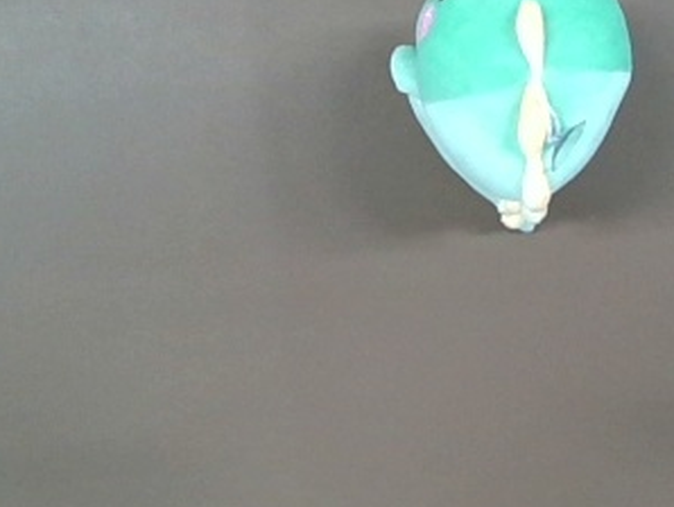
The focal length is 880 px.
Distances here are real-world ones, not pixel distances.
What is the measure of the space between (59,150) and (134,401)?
0.18m

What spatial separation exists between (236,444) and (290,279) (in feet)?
0.41

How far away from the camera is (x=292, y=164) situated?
0.58m

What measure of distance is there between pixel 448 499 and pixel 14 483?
30.9 cm

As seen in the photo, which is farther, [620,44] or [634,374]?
[634,374]

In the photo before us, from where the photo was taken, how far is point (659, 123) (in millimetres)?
544

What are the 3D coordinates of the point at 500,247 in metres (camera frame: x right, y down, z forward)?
(0.109, -0.004, 0.571)

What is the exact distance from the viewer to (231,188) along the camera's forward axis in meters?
0.59

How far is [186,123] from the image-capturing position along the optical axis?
1.936 ft

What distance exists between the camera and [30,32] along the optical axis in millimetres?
596

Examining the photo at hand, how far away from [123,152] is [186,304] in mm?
110

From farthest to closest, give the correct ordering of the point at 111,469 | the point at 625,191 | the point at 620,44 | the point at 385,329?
the point at 111,469 > the point at 385,329 > the point at 625,191 > the point at 620,44

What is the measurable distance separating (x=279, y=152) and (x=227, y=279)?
0.305 feet

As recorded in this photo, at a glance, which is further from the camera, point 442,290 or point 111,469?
point 111,469

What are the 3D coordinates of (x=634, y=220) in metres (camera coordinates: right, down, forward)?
(0.194, -0.021, 0.556)

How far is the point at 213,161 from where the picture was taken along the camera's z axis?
0.59 metres

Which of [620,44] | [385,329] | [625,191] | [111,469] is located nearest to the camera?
[620,44]

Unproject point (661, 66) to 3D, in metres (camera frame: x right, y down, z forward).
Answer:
(0.207, -0.119, 0.538)

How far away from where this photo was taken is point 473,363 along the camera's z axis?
586mm

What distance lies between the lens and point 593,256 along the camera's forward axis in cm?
56.3

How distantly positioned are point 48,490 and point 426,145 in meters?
0.36

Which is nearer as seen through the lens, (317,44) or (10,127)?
(317,44)

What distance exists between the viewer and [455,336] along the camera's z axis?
0.58 meters
